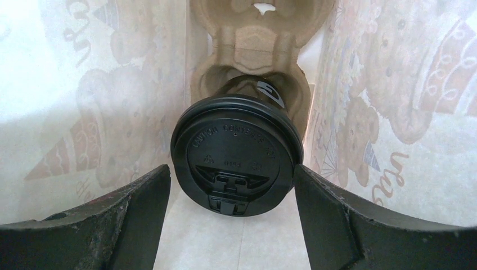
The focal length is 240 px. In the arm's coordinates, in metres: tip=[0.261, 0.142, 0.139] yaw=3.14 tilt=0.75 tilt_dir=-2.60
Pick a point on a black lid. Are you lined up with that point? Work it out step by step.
Black lid: at (237, 147)
Spot straight below the gripper: (232, 170)
Offset right in the image ≈ -0.002 m
Offset up in the image ≈ 0.021 m
Image right, in the arm's axes = (cos(yaw), sin(yaw)) = (cos(3.14), sin(3.14)) = (-1.000, 0.002)
Image up, in the arm's axes = (-sin(yaw), cos(yaw)) = (-0.002, -1.000)
Move = offset right × image right + offset up × image up = -0.002 × (-1.000, 0.002) + 0.021 × (-0.002, -1.000) = (0.002, -0.021) m
New position = tip + move = (0.261, 0.142) + (0.002, -0.021) = (0.263, 0.121) m
Distance to move = √(0.002² + (-0.021)²) = 0.021 m
Lined up (within 0.02 m)? 0.021 ≥ 0.02, so no
